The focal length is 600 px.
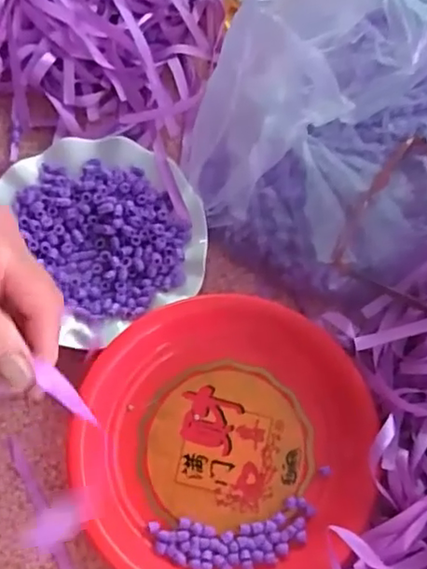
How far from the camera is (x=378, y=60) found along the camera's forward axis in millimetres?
507

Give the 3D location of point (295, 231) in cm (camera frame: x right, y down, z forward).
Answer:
(6.8, -4.3, 50.3)

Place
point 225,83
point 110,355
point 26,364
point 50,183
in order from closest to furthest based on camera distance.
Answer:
point 26,364 < point 225,83 < point 110,355 < point 50,183

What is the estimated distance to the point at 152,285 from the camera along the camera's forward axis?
1.620 ft

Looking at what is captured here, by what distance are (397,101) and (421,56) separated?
80 mm

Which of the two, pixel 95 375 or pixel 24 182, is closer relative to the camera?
pixel 95 375

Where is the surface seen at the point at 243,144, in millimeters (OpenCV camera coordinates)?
(24, -111, 487)

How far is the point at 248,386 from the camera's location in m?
0.483

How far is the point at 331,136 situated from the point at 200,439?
0.890 ft

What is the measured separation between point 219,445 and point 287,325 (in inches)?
4.32

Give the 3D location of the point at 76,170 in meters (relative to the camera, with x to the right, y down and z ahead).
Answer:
(-0.118, -0.097, 0.521)

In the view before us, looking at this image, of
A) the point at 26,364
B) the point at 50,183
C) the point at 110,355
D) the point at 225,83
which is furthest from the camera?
the point at 50,183

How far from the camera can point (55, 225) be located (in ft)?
1.660

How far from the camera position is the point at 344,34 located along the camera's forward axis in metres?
0.492

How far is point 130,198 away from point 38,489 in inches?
9.76

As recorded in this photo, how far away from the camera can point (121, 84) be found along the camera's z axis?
0.561 meters

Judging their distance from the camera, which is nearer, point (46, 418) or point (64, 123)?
point (46, 418)

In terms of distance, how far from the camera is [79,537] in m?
0.446

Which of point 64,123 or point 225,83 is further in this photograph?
point 64,123

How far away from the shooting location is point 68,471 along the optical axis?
0.459 m

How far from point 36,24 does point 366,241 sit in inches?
13.92

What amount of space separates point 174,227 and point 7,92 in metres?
0.205

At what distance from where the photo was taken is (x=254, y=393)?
48.1cm
